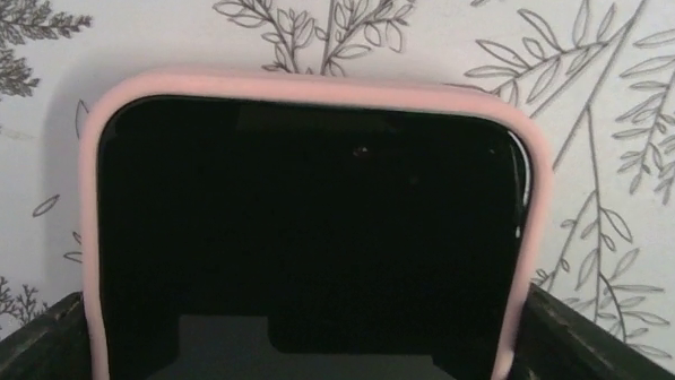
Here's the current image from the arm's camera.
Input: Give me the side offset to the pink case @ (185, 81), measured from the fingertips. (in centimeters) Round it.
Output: left by 2 cm
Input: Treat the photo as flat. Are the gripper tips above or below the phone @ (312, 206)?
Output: below
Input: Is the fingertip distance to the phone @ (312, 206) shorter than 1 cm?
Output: no
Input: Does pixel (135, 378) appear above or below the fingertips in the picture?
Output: below
